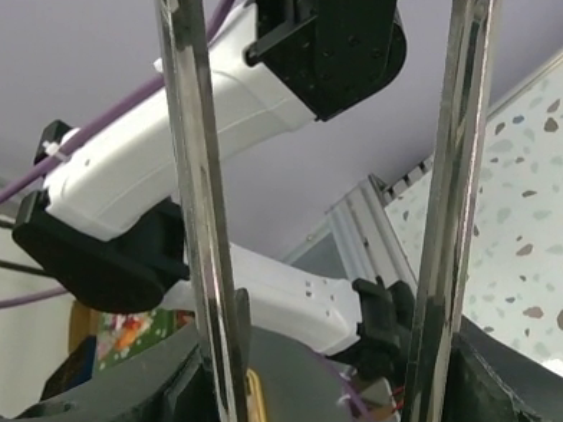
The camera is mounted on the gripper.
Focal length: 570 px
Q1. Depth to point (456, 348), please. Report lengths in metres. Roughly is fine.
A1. 0.10

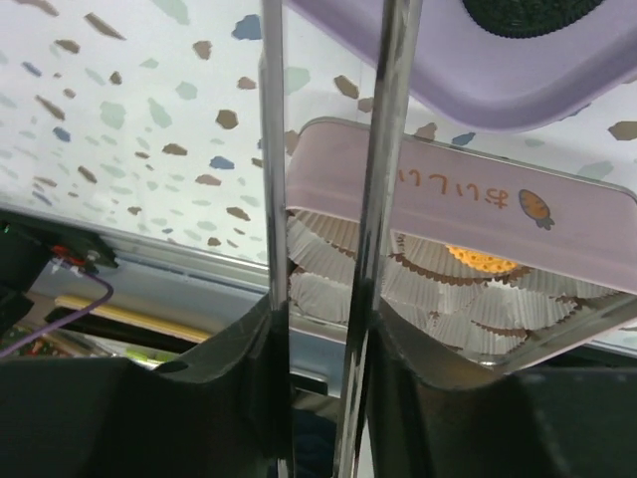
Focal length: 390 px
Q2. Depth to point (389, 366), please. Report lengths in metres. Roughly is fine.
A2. 0.07

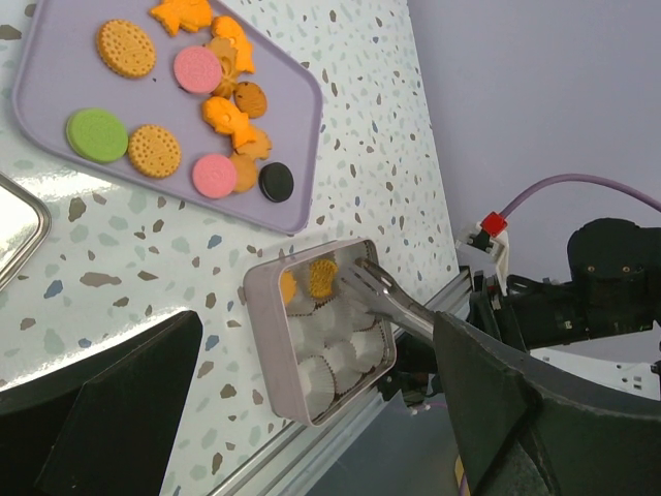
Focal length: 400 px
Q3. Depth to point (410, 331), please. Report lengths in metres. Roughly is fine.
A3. 0.49

